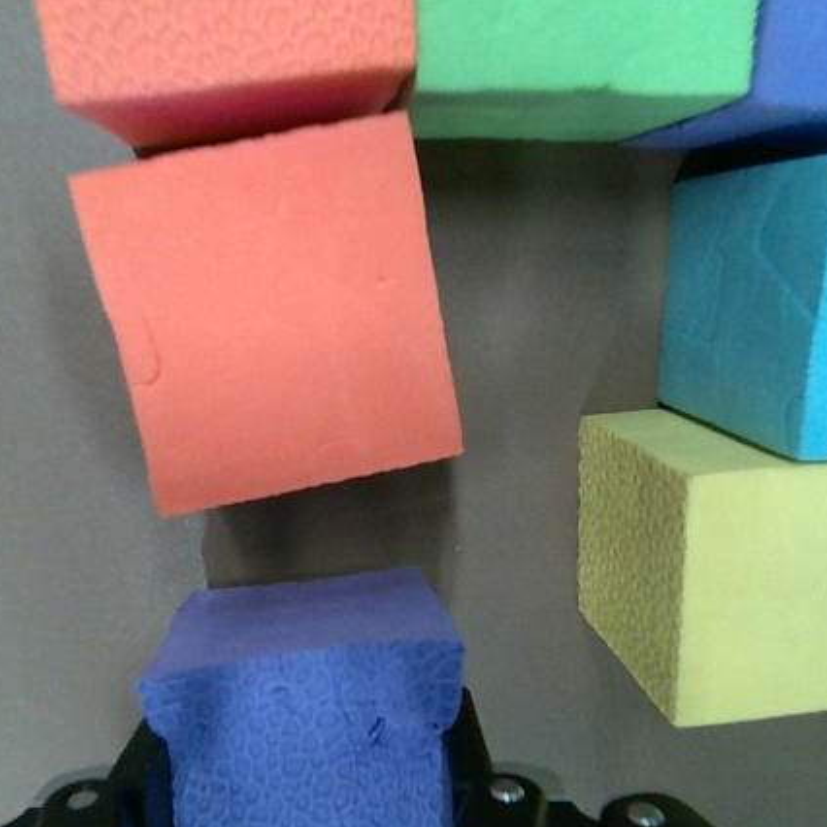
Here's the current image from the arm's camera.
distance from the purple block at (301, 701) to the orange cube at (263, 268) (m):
0.075
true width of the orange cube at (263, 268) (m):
0.056
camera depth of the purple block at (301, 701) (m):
0.129
